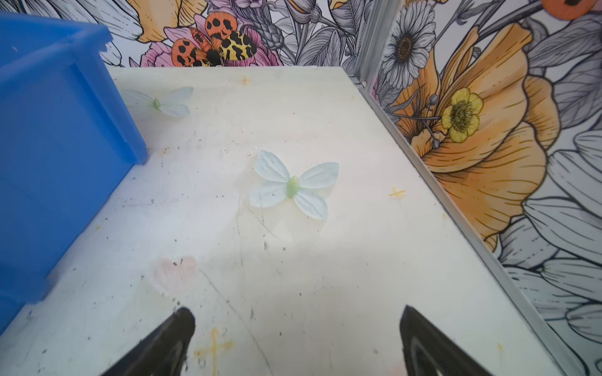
Operator: Which has the larger depth value, the spot at (245, 137) or the bin near (62, 156)?
Robot: the spot at (245, 137)
Operator: What depth would a depth sensor at the camera report for the pale butterfly near (293, 187) in cm? Round it.
Robot: 23 centimeters
Operator: What is the depth value of the spot at (339, 251) in cm? Round it.
Robot: 20 centimeters
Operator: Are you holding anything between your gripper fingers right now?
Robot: No, there is nothing between my fingers.
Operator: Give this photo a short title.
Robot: Decorated tabletop beside floral panels
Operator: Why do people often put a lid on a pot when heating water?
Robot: A lid keeps heat in, so the water boils sooner.
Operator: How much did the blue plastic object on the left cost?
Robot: I can't tell its price from the photo.
